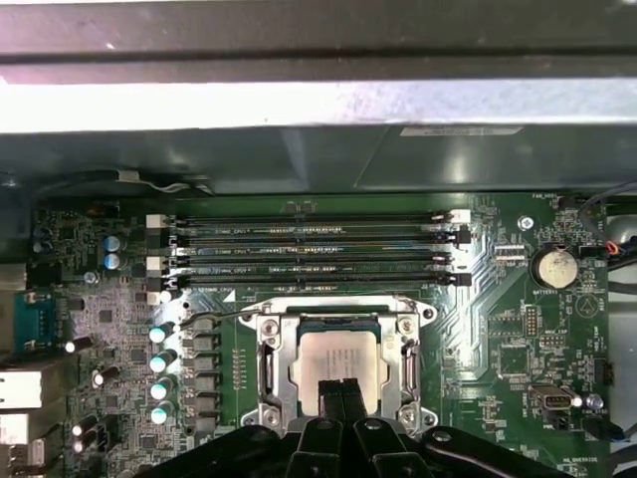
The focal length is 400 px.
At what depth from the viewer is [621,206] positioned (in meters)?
0.221

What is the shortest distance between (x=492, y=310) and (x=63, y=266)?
0.745 feet

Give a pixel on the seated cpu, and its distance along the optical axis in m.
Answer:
(337, 359), 0.198 m

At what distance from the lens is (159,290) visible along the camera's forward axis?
0.621ft

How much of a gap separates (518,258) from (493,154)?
0.321ft

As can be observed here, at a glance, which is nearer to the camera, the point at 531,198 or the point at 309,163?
the point at 309,163

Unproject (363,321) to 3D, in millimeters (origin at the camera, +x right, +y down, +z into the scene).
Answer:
(24, 40, 201)

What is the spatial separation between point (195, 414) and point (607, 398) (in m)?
0.216

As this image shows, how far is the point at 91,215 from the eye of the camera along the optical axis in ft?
0.667

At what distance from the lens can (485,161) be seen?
139mm

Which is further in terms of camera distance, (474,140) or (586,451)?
(586,451)

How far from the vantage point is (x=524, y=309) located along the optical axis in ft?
0.676

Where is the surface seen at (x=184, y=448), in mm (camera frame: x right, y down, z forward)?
(-70, 108, 207)

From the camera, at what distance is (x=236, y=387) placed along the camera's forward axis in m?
0.206

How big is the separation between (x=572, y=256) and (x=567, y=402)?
0.073m

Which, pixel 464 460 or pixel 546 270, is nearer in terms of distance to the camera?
pixel 464 460

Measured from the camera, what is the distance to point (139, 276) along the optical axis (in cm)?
20.6

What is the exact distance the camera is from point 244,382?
0.676 ft
